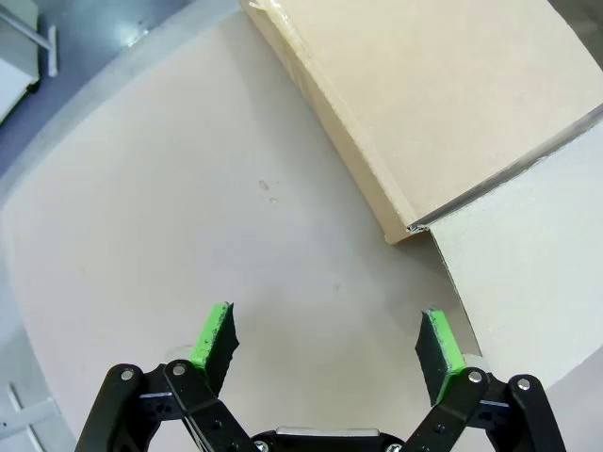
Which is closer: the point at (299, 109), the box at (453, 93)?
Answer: the box at (453, 93)
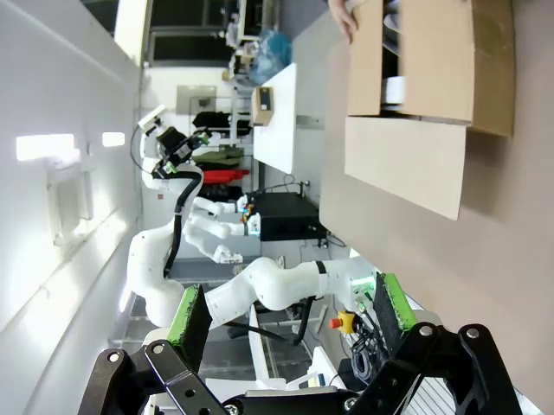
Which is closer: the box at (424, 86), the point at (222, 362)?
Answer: the box at (424, 86)
